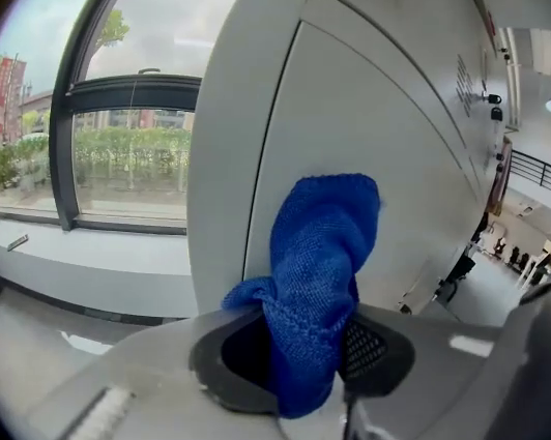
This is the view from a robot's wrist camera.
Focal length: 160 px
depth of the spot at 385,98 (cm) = 8.3
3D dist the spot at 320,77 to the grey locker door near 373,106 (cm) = 5.5
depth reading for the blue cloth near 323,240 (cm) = 7.7
